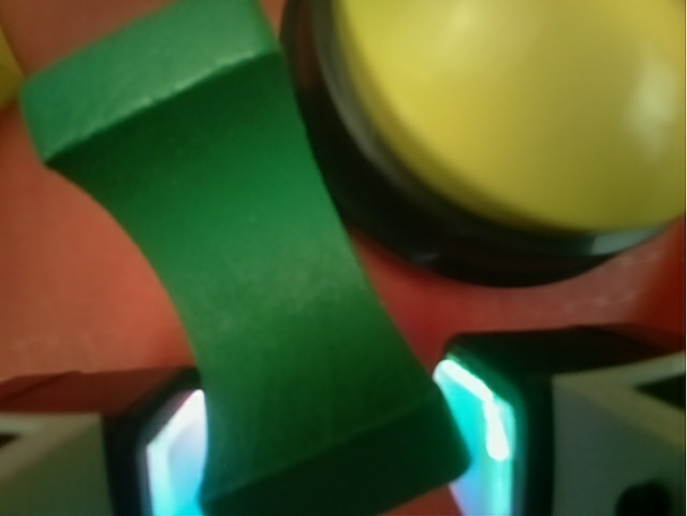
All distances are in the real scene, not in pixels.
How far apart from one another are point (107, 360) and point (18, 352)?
0.073 ft

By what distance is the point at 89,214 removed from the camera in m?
0.077

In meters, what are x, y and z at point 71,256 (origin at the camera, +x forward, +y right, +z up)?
(0.076, -0.057, 0.002)

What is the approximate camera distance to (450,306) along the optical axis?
77 mm

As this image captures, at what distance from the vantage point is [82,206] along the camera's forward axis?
7.7 cm

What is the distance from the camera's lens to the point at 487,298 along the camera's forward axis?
0.255 ft

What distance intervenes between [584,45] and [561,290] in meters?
0.053

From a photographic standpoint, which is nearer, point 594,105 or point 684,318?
point 594,105

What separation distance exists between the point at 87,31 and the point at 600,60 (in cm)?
10.6

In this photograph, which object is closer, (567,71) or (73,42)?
(567,71)

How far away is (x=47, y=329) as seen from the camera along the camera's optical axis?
0.248 feet

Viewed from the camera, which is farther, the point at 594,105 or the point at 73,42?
the point at 73,42

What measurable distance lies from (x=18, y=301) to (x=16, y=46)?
0.064 meters

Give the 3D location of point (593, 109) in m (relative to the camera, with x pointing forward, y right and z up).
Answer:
(0.044, 0.036, 0.021)

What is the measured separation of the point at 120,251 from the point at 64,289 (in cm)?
1.6

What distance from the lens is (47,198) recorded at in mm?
77

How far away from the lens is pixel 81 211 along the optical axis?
0.252ft

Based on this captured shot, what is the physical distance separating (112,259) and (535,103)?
0.084 meters

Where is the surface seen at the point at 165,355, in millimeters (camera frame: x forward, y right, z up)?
(76, -35, -20)

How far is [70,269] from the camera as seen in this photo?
7.6 centimetres

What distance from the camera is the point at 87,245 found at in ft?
0.251
